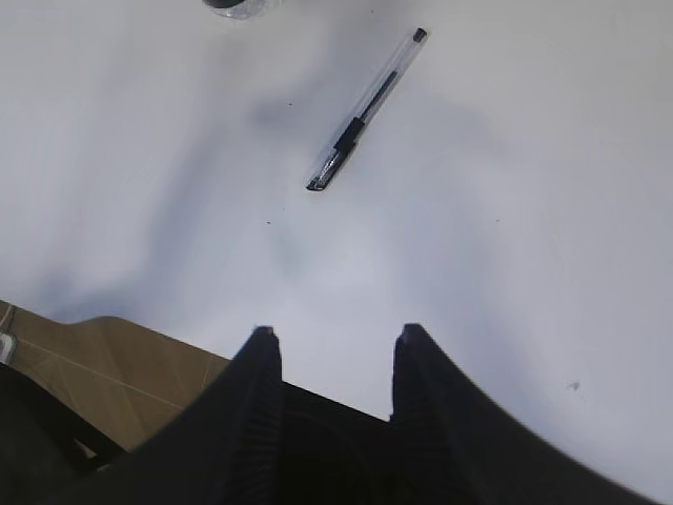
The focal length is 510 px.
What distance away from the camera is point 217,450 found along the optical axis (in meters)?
0.071

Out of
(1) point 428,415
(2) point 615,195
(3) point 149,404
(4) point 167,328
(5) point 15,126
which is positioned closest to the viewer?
(1) point 428,415

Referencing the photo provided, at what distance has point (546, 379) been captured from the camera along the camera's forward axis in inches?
14.49

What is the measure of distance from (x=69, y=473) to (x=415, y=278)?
35.8cm

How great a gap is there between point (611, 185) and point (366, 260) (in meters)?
0.182

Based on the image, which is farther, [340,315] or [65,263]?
[65,263]

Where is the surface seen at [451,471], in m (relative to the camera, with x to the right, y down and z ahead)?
(0.015, 0.031, 0.069)

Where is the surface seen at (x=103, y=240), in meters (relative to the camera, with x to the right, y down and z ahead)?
(-0.209, 0.006, 0.461)

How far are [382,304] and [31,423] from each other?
1.075 ft

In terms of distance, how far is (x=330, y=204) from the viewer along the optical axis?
413 mm

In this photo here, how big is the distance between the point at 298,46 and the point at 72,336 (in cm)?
115.5

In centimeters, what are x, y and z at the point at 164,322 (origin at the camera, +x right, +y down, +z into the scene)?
(-14.8, 7.6, 44.2)

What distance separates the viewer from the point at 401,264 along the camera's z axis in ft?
1.302

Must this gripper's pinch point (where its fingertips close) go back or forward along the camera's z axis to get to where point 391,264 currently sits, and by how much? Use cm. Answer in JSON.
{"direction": "forward", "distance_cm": 27.8}

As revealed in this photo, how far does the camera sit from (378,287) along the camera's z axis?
1.313 ft

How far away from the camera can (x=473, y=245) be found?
1.263 feet

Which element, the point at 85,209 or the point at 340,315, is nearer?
the point at 340,315

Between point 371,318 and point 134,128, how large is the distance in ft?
0.879

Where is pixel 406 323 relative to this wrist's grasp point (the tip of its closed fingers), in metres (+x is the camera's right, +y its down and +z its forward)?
(0.053, 0.043, 0.269)

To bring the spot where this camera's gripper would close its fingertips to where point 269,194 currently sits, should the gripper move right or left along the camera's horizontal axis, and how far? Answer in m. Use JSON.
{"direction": "left", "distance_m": 0.056}

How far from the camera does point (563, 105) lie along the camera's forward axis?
37.6cm

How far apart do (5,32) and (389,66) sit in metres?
0.381

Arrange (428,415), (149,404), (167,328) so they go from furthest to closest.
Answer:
(149,404)
(167,328)
(428,415)

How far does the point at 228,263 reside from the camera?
431 millimetres

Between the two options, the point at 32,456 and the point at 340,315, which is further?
the point at 32,456

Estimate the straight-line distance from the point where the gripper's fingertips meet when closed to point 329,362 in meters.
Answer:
0.295

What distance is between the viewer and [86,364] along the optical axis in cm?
128.8
